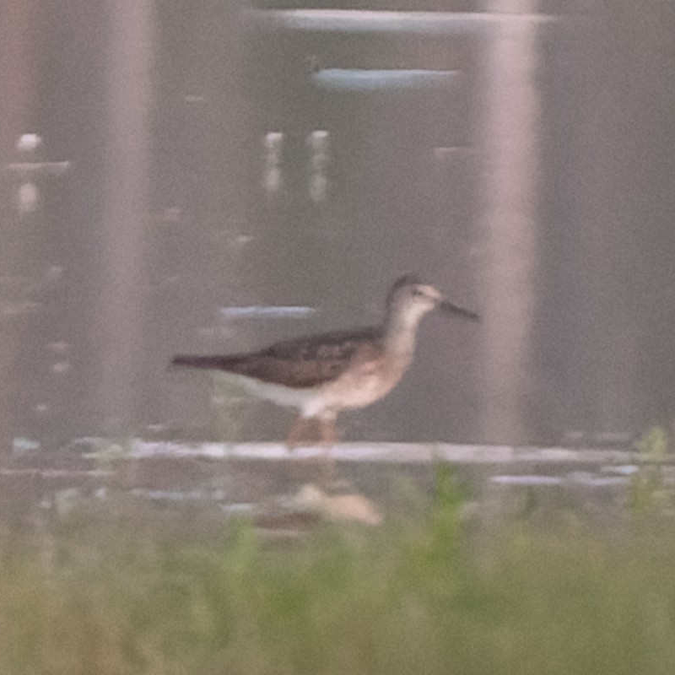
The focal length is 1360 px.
Operator: Quick one: depth of the sandpiper bird seen at (335,360)? Reply in plain English.
Robot: Close to 102.9 centimeters.
Operator: How far off is point (462,317) from whoever took this picture? Reply in plain English.
Robot: Looks like 106.5 centimeters.
Operator: Based on this photo, what's the distance between the sandpiper bird seen at (335,360) and point (99,98)? Reply in plain English.
Robot: About 27.7 centimeters.
